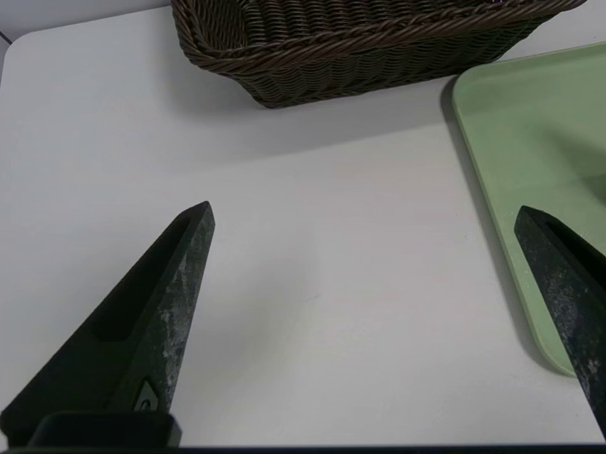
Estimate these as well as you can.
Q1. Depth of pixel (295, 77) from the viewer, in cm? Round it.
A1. 32

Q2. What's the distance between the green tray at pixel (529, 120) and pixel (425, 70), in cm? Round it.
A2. 10

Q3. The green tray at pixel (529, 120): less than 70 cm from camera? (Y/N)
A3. Y

